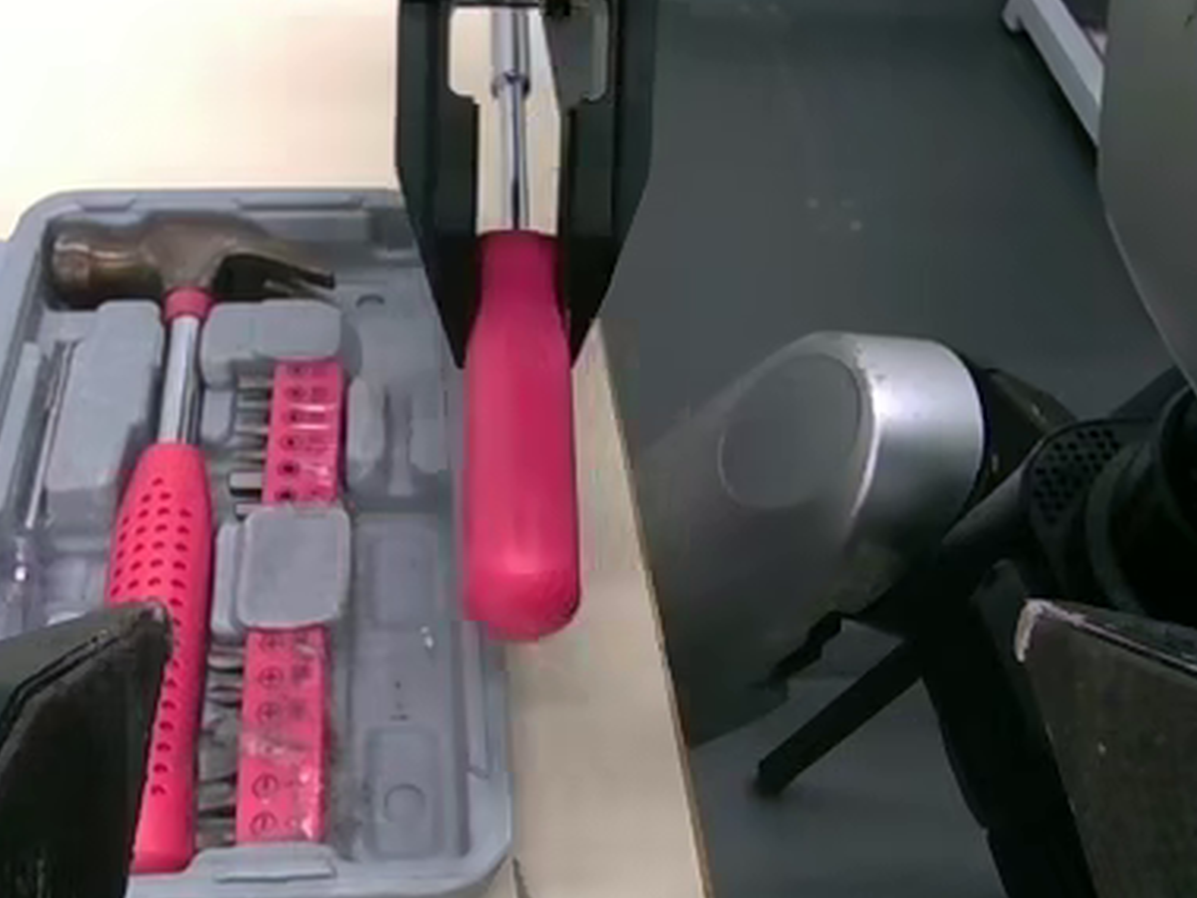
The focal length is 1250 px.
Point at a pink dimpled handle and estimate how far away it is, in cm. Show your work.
Location: (521, 474)
Endpoints: (464, 434), (571, 434)
Size in pixels = 571 - 464 = 107 px
Actual size ≈ 1.9 cm
Distance = focal length · actual size / size in pixels = 1250 · 1.9 / 107 = 22.2 cm
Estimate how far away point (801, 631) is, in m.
0.41
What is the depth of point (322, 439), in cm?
28.0
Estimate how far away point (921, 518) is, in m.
0.38
